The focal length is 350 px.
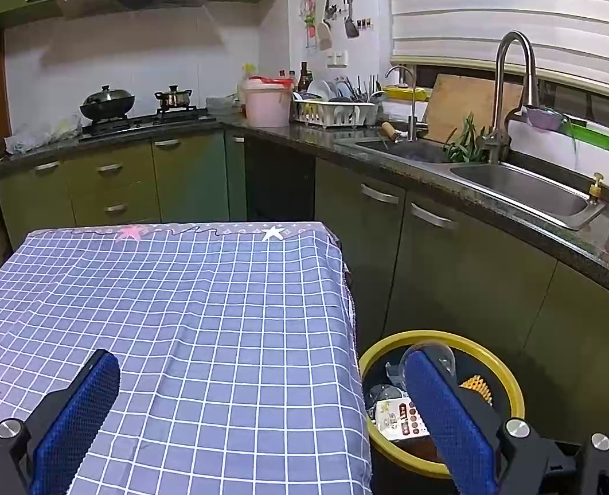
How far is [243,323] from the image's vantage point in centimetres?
41.9

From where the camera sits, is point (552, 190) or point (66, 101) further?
point (66, 101)

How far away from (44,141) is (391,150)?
1.790 m

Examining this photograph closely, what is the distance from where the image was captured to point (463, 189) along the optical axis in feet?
2.307

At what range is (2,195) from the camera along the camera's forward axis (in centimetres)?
127.6

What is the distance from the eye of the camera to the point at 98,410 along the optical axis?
0.282ft

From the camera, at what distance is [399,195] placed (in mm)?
842

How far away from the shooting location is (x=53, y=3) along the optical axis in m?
1.191

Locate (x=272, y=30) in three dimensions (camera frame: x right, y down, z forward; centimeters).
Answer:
(-16.8, -142.6, 199.7)

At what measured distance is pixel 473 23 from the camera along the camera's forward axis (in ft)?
3.463

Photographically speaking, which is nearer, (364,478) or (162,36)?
(364,478)

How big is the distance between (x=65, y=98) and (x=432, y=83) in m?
2.065

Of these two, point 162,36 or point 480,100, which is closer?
point 480,100

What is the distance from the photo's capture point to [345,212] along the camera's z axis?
3.467 feet

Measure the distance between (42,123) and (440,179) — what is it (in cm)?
200.0

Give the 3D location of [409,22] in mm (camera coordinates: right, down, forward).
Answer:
(511, -1017, 1328)

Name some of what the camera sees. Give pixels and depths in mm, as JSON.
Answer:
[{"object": "trash", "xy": [402, 419], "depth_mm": 355}, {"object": "yellow-rimmed bin", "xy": [514, 396], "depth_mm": 367}]

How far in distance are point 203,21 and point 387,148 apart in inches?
68.79
